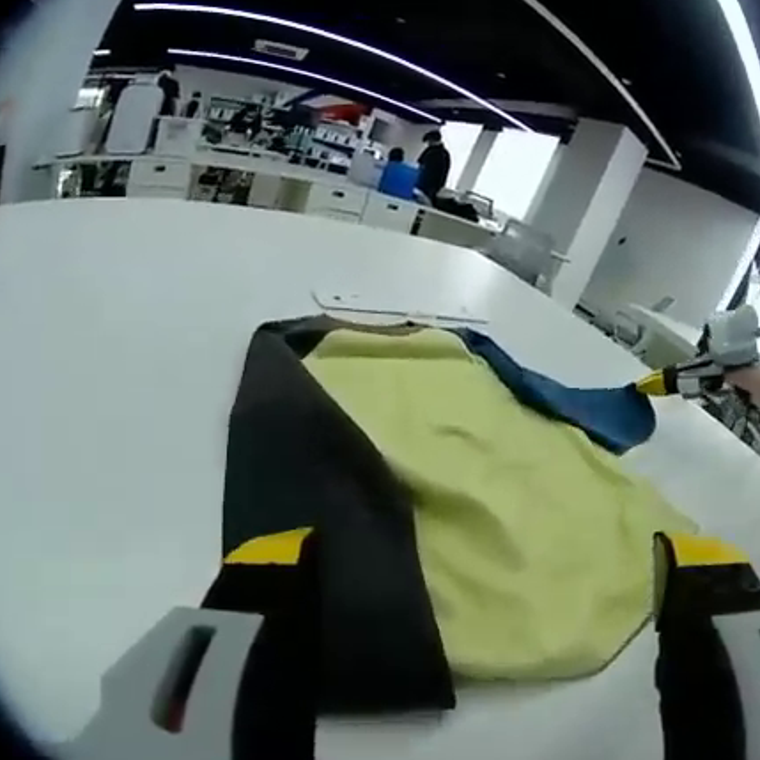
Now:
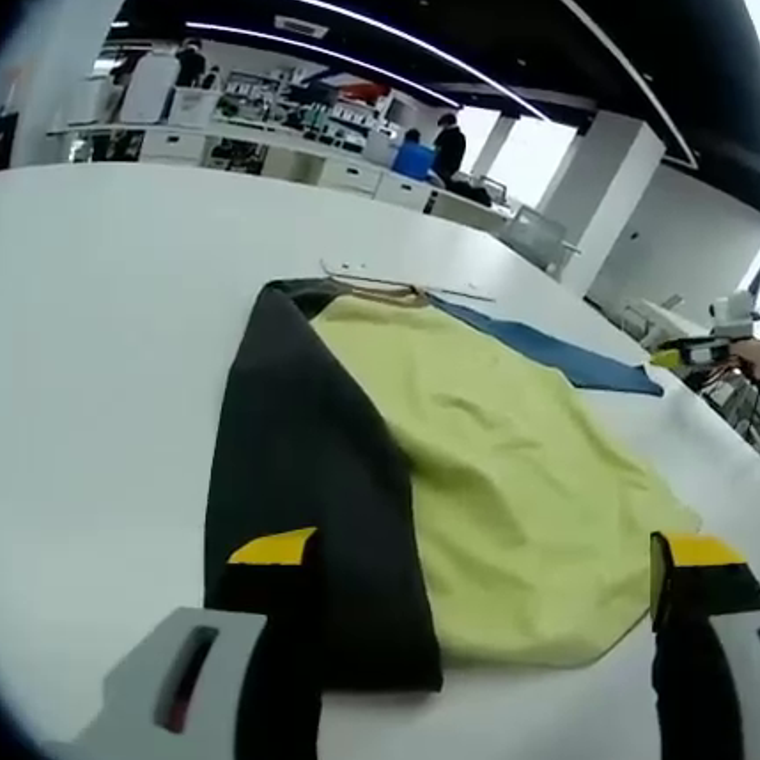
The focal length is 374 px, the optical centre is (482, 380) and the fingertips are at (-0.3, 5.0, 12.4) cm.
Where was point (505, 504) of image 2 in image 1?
[504, 526]
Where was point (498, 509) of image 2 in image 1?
[497, 533]
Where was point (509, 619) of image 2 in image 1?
[514, 636]
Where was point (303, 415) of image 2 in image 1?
[303, 455]
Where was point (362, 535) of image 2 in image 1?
[366, 562]
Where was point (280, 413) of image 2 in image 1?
[281, 455]
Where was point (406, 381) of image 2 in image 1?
[400, 413]
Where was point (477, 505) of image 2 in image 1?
[477, 531]
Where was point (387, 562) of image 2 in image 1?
[390, 584]
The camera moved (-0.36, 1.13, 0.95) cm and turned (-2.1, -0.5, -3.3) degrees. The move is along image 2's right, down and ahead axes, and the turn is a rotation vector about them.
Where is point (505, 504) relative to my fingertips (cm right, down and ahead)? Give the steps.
Same point in image 1: (504, 526)
Lens distortion: small
With the camera's turn undone = (504, 526) rotated by (2.1, 0.5, 3.3) degrees = (499, 512)
Shift in y = 512 − 504 = 8 px, too small to triangulate
Depth by eye ≈ 21.4 cm
Right of the camera ≈ 1.4 cm
Down from the camera ≈ 7.4 cm
From the fingertips = (right, down, depth) − fingertips = (1.4, 7.4, 21.4) − (-0.3, 5.0, 12.4) = (1.7, 2.4, 9.0) cm
Between the fingers? no
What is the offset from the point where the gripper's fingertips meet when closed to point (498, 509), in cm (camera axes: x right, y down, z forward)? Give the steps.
Same point in image 1: (497, 533)
Lens distortion: too large to triangulate
Depth by eye ≈ 21.2 cm
Right of the camera ≈ 0.9 cm
Down from the camera ≈ 7.6 cm
From the fingertips = (right, down, depth) − fingertips = (0.9, 7.6, 21.2) − (-0.3, 5.0, 12.4) = (1.2, 2.6, 8.8) cm
Between the fingers? no
